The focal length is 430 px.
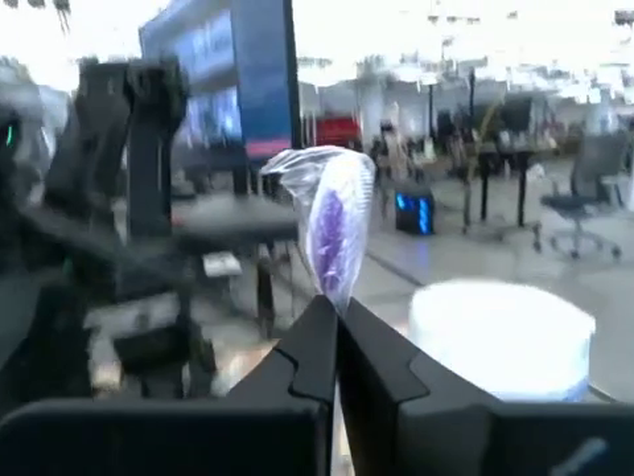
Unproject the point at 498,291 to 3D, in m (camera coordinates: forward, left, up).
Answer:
(0.309, -0.128, -0.038)

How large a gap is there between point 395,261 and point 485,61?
290.7 cm

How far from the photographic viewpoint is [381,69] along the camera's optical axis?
17.457 feet

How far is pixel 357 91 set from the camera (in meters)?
5.38

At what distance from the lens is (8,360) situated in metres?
0.13

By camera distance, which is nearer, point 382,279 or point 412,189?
point 382,279

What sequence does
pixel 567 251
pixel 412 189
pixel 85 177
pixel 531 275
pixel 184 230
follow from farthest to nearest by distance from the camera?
pixel 412 189 → pixel 567 251 → pixel 531 275 → pixel 184 230 → pixel 85 177

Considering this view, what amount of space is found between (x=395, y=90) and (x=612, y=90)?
2532 millimetres

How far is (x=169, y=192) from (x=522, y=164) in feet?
16.15

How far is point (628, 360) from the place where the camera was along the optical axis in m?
2.32

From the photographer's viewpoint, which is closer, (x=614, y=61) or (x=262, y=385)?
(x=262, y=385)

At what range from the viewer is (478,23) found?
5153mm

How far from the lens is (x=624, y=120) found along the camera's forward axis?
525.6 cm

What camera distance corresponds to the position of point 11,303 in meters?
0.15

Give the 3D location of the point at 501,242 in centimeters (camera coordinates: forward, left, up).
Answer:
(456.0, -191.2, -4.9)

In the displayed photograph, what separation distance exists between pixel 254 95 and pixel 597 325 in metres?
2.75

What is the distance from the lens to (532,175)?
5234 millimetres

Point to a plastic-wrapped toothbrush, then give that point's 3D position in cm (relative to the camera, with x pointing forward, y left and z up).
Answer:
[329, 230], at (10.1, -0.3, 0.2)
